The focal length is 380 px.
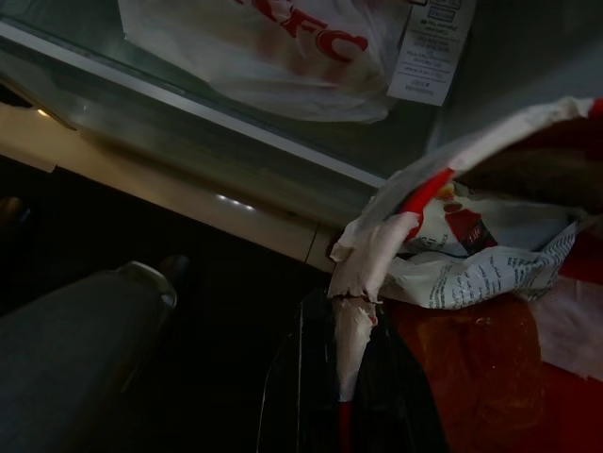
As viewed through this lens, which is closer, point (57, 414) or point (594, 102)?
point (594, 102)

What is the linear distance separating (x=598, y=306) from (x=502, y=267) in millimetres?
52

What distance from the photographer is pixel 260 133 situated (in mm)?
324

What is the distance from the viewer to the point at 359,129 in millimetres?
345

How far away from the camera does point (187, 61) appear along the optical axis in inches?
11.88

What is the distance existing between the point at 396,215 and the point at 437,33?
9.60 inches

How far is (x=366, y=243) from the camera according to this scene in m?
0.08

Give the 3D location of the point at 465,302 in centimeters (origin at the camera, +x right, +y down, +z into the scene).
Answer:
(4.9, 2.3, 11.3)

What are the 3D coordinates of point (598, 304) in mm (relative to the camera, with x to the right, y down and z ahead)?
(110, 30, 140)

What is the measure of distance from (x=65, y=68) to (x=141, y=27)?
82mm

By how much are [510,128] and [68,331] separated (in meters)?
0.20

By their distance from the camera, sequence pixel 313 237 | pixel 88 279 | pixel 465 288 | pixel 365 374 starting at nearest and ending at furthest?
pixel 365 374, pixel 465 288, pixel 88 279, pixel 313 237

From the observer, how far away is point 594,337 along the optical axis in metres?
0.14

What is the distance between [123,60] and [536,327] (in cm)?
33.9

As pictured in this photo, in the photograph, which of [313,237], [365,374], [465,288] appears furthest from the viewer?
[313,237]

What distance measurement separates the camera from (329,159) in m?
0.33

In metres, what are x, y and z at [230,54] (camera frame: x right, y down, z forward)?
(-0.055, -0.130, 0.290)

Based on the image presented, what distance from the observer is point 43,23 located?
0.30m

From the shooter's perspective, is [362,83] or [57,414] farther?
[362,83]

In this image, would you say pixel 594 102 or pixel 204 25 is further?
pixel 204 25

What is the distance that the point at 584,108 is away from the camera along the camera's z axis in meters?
0.07

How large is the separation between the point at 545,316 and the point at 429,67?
7.99 inches

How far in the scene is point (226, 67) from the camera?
299 millimetres
